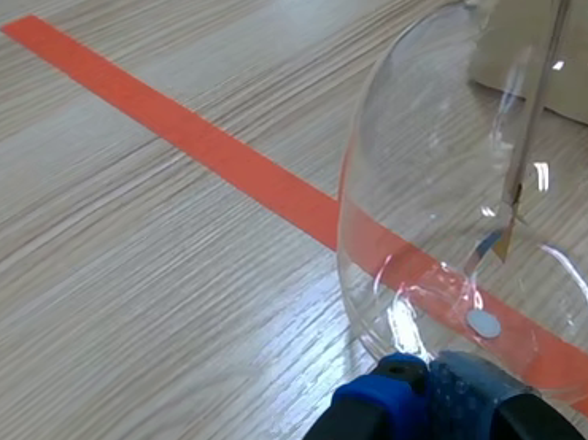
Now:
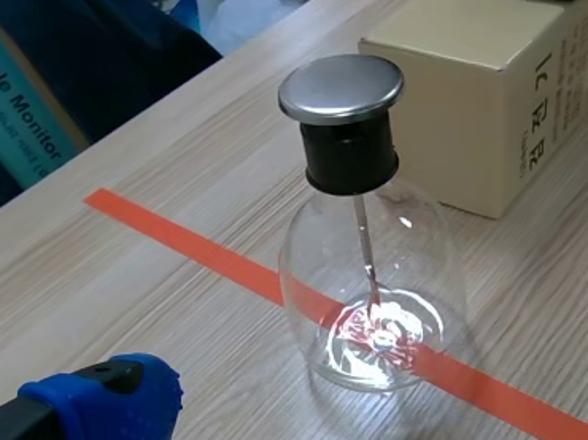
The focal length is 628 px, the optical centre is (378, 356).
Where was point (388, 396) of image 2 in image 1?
hidden
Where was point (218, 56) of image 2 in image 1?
out of view
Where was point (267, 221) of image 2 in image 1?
[290, 99]
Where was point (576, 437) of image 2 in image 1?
out of view
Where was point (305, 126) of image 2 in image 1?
out of view
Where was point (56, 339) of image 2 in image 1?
out of view
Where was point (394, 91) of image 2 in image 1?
out of view
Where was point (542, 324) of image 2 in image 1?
out of view
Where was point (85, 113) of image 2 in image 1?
out of view
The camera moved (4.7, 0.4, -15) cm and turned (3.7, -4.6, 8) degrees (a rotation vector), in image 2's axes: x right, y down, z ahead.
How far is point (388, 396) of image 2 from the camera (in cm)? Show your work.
In image 1: hidden, so can't triangulate
Depth ≈ 33.0 cm
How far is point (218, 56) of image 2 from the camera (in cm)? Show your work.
In image 1: out of view, so can't triangulate
Depth ≈ 71.1 cm
